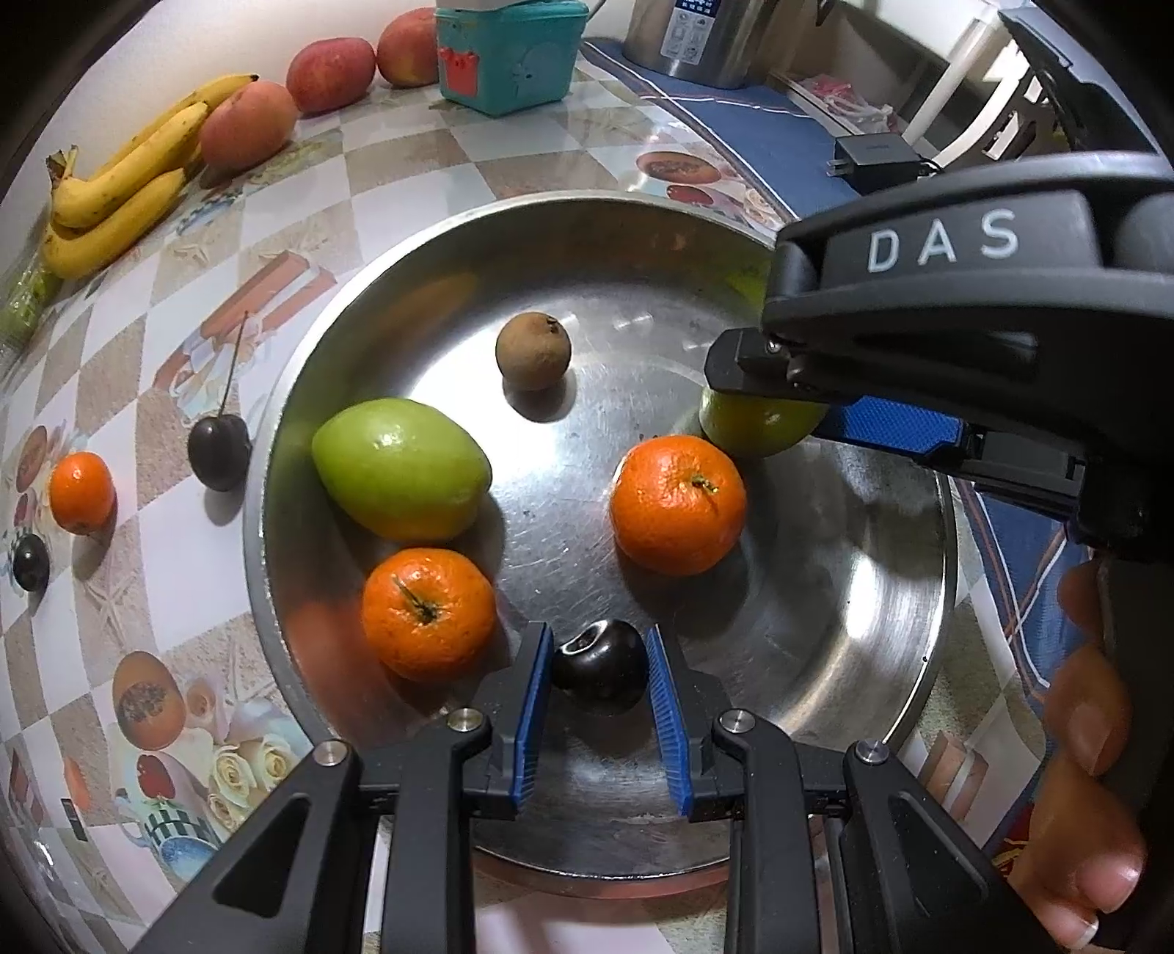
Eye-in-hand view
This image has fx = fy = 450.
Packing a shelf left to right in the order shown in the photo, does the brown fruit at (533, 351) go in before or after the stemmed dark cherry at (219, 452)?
after
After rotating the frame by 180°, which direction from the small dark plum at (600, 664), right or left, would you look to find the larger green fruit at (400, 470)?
right
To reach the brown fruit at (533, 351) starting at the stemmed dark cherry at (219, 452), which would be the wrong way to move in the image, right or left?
left
